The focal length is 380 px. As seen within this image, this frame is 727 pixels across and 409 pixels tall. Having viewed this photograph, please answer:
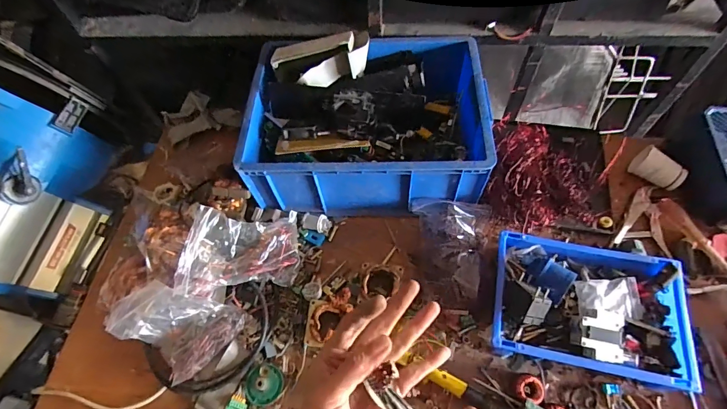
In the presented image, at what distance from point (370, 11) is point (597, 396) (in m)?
0.85

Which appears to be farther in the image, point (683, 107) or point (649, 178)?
point (683, 107)

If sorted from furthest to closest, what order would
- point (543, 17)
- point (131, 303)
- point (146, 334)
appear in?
1. point (543, 17)
2. point (146, 334)
3. point (131, 303)

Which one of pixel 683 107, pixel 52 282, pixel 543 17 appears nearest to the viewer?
pixel 543 17

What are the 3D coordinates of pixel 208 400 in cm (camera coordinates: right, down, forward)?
(-27.5, 34.9, 67.6)

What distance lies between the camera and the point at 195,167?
91.9cm

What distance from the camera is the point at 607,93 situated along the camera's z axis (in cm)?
123.0

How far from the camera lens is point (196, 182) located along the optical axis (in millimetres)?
892

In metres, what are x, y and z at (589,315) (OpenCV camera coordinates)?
(0.371, 0.182, 0.622)

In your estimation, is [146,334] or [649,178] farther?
[649,178]

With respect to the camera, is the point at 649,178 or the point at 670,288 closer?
the point at 670,288

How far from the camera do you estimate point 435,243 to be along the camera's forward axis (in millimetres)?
758

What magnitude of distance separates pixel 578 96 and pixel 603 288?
0.83 meters

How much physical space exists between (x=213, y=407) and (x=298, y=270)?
0.28 m

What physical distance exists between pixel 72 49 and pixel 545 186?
154.2cm

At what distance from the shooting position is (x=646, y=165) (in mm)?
817

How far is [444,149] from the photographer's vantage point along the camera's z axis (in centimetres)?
81.6

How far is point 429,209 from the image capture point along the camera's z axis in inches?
31.53

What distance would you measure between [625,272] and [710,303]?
8.56 inches

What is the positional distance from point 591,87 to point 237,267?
3.932ft

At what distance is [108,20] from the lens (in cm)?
94.2

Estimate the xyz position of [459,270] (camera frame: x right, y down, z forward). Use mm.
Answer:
(177, 123, 703)

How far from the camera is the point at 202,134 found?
3.173 ft
